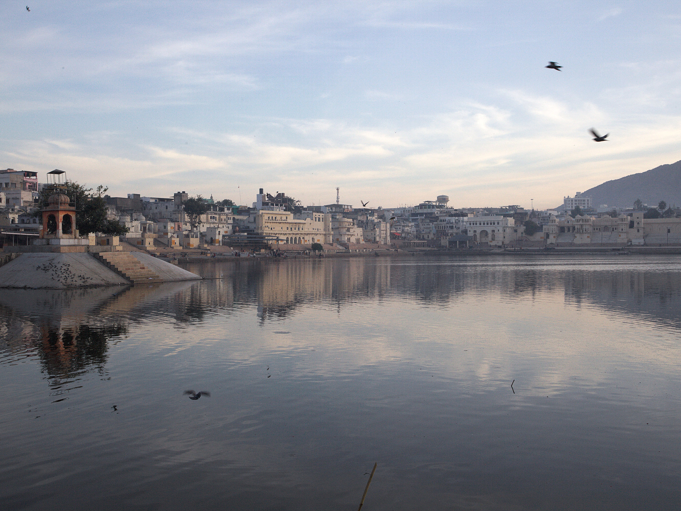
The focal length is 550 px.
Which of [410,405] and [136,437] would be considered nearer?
[136,437]

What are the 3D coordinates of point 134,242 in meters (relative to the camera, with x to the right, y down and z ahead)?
(-26.36, -1.62, 70.76)

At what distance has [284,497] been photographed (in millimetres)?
7122

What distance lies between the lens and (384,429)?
31.2 feet

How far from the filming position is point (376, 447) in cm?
872

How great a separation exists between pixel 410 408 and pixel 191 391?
466cm

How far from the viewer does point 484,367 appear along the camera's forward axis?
46.0 ft

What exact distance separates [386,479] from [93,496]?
12.7 feet

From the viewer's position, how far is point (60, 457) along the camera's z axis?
829 cm

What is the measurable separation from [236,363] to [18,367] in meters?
5.36

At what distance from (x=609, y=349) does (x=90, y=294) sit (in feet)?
89.1

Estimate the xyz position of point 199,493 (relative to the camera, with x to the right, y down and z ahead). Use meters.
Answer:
(-1.85, 3.12, 7.23)

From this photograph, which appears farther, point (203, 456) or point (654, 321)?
point (654, 321)

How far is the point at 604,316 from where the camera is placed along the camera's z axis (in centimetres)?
2328

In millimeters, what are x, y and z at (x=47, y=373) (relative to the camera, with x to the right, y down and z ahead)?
(-6988, 2823, 13182)

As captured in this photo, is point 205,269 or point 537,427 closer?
point 537,427

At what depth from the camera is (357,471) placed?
7.89 metres

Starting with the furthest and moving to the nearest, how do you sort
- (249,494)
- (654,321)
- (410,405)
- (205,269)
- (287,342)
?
(205,269) > (654,321) > (287,342) > (410,405) > (249,494)

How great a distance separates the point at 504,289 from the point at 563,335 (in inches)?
711

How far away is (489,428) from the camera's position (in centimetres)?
952

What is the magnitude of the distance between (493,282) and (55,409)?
36797 millimetres

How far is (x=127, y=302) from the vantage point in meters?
27.8

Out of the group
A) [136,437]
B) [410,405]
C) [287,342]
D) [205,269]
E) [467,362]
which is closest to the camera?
[136,437]
